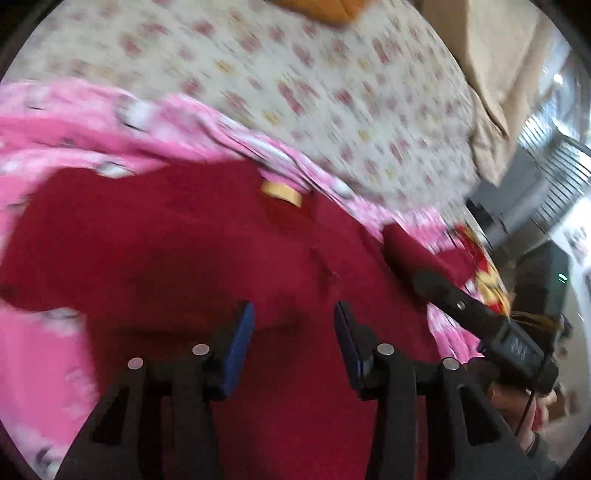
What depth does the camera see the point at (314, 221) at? The z-distance from the camera to the point at (314, 221) is 0.292 m.
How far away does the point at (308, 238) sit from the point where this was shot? The distance from the camera to the point at (308, 238) comes out to 0.256 m.
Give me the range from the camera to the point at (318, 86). The distance from the camera to the point at (318, 86) comes out to 0.296 m.
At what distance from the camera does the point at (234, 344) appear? Seen from the camera, the point at (234, 344) lies at a depth of 0.083 m.
